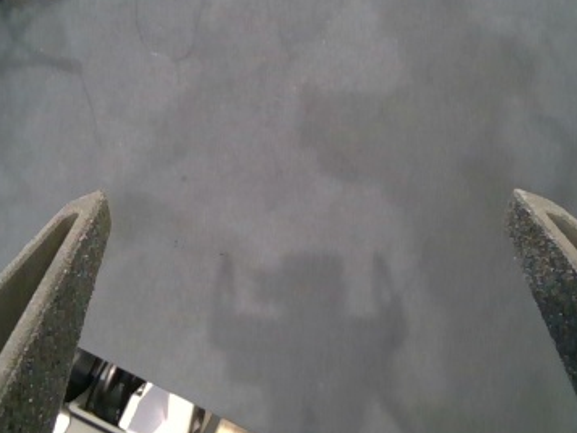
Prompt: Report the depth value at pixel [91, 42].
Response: 36.9 cm

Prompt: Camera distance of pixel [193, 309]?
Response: 35.9 cm

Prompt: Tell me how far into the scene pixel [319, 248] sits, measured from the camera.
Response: 35.9 cm

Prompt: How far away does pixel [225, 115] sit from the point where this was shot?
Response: 36.5 cm

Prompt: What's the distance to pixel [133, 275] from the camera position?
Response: 36.1 cm

